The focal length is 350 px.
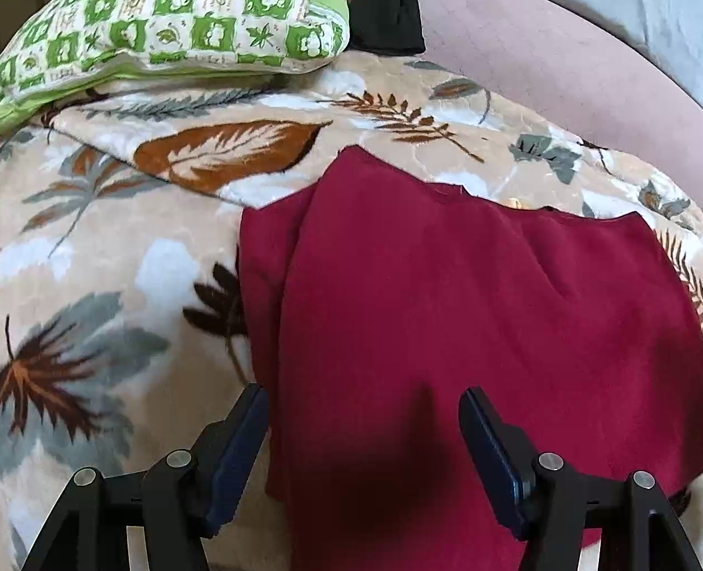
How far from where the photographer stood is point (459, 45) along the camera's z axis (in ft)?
1.103

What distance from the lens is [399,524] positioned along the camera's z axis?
0.108 m

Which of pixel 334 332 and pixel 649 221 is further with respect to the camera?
pixel 649 221

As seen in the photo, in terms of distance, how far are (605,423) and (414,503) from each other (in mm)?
122

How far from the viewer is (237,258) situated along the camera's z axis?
20.4 cm

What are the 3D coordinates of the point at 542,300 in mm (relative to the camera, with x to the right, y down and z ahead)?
(115, 7, 186)

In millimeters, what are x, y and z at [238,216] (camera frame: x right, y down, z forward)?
(-76, -47, 222)

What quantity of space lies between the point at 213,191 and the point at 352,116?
167 mm

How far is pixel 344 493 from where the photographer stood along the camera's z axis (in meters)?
0.112

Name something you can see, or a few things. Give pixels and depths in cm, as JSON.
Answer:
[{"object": "red garment", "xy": [479, 307], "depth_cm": 17.6}]

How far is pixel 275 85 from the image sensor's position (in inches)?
13.45

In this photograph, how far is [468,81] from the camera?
353 mm

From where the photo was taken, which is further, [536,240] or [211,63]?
[211,63]

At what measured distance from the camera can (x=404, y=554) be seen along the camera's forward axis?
0.332ft

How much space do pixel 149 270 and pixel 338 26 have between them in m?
0.292

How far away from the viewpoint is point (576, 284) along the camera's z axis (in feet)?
0.665

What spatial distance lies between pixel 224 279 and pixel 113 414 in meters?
0.100

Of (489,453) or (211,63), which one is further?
(211,63)
